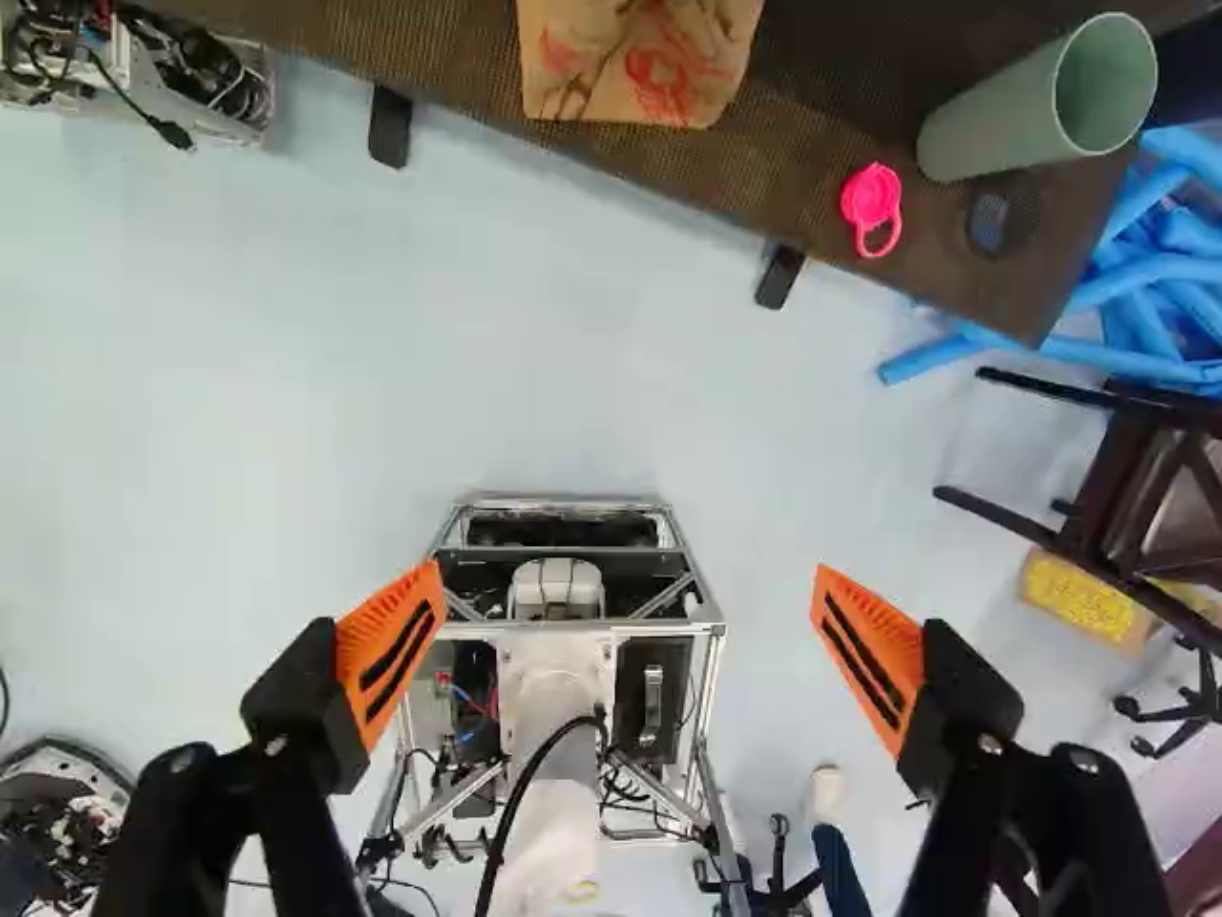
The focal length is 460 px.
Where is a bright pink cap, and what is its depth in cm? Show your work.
Position in the image: (871, 191)
Opposite edges: (842, 210), (898, 210)
Size in the image = 898 - 842 = 56 px
Real size ≈ 5.5 cm
Depth = focal length · real size / size in the image = 460 · 5.5 / 56 = 45.2 cm
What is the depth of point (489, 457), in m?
1.19
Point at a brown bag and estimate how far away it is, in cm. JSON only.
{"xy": [646, 62], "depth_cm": 36.2}
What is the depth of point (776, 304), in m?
1.09
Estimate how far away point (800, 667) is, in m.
1.55
